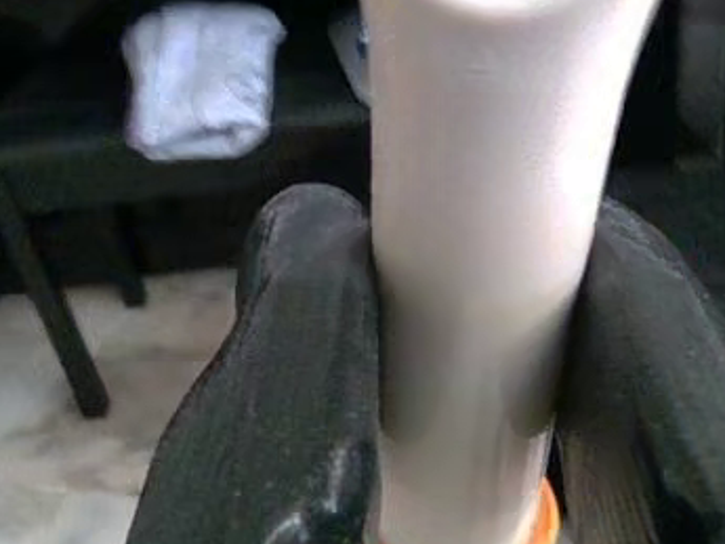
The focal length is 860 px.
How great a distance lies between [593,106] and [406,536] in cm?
6.0

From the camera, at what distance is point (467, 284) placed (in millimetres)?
76

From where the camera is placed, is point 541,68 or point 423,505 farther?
point 423,505

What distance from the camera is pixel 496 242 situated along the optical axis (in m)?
0.073

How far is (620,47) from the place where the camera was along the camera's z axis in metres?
0.063

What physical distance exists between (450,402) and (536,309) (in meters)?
0.014

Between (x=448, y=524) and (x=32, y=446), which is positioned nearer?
(x=448, y=524)

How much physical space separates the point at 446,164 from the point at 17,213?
3.535ft

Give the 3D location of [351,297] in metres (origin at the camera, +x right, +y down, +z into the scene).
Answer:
(-0.001, 0.002, 0.078)

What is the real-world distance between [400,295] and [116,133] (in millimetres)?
980

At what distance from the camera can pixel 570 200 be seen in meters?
0.072

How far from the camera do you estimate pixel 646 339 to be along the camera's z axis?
0.071 m

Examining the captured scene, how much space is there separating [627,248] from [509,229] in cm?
1.8

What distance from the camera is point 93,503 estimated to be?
3.757 feet

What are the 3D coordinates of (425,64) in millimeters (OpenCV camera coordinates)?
(5, -16, 63)

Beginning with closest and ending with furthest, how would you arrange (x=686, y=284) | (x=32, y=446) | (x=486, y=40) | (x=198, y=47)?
1. (x=486, y=40)
2. (x=686, y=284)
3. (x=198, y=47)
4. (x=32, y=446)

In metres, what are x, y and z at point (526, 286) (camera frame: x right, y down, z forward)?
(0.015, 0.001, 0.077)

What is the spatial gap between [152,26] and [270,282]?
1.007 metres

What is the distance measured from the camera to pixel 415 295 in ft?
0.260

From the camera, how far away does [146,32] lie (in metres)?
1.011

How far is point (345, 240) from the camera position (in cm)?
8.5

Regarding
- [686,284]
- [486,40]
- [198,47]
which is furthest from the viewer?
[198,47]

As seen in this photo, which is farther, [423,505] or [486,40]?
[423,505]
